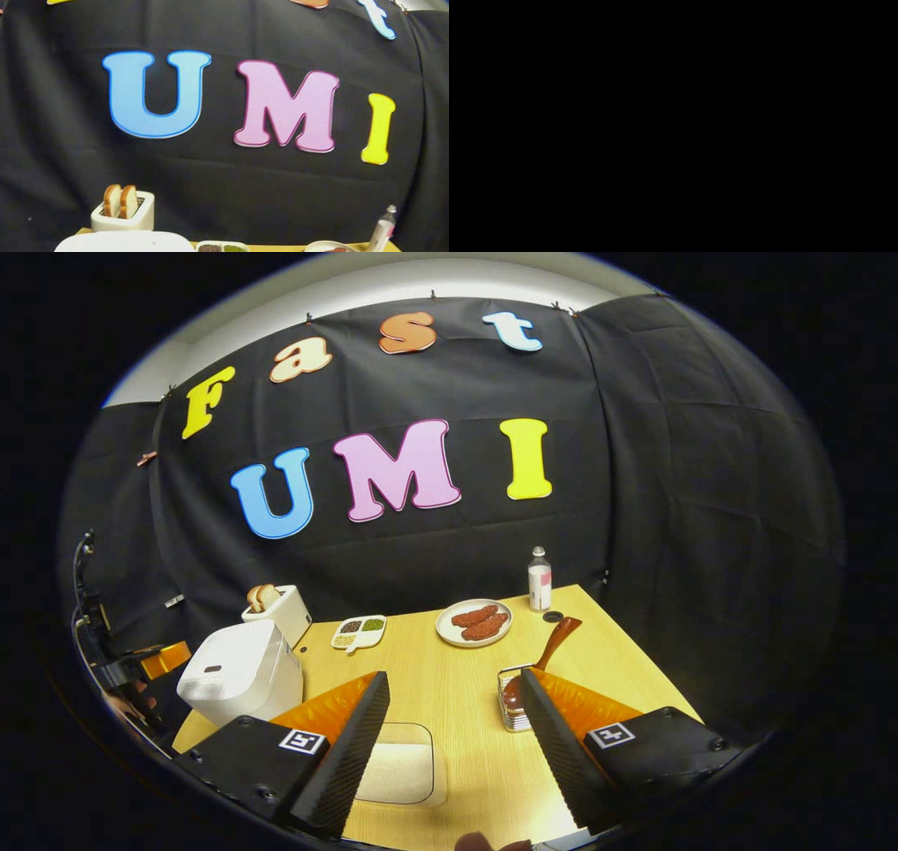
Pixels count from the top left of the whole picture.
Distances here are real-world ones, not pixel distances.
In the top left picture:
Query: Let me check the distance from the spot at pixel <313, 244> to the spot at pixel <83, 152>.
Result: Around 0.804 metres.
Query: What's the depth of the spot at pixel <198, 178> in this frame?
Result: Close to 0.710 metres.
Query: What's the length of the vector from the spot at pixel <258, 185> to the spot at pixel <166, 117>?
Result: That's roughly 0.371 metres.
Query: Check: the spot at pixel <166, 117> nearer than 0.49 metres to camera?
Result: No
